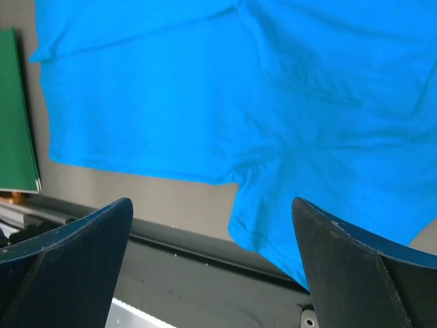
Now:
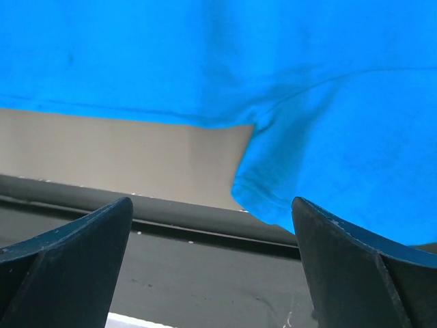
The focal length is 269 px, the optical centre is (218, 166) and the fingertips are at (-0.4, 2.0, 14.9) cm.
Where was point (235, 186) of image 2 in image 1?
[230, 223]
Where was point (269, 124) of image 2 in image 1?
[244, 182]
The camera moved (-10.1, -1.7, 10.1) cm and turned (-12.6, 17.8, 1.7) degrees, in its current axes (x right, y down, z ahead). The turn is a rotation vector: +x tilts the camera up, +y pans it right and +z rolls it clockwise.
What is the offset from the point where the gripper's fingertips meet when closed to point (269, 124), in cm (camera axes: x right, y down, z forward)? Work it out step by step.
In image 1: (244, 182)
Lens distortion: small
With the camera's turn undone = (244, 182) rotated by (12.6, -17.8, -1.7) degrees = (158, 122)
Disparity in x = 158 − 269 = -111 px
Pixels from centre = 158 − 218 = -60 px
Depth = (focal length × move right − pixels from centre × move ahead) ÷ disparity = (269 × (-10.1) − (-60) × 10.1) ÷ (-111) = (-2716.9 − (-606)) ÷ (-111) = -2110.9 ÷ (-111) = 19.0 cm
Right of the camera = (x − centre x) × depth ÷ focal length = (269 − 218) × 19.0 ÷ 269 = 3.6 cm
Down from the camera = (y − centre y) × depth ÷ focal length = (124 − 166) × 19.0 ÷ 269 = -3.0 cm
Offset = (right, down, depth) − fingertips = (3.6, -3.0, 19.0) − (-0.4, 2.0, 14.9) = (4.0, -5.0, 4.1) cm
Would closing now pinch that exact spot? no
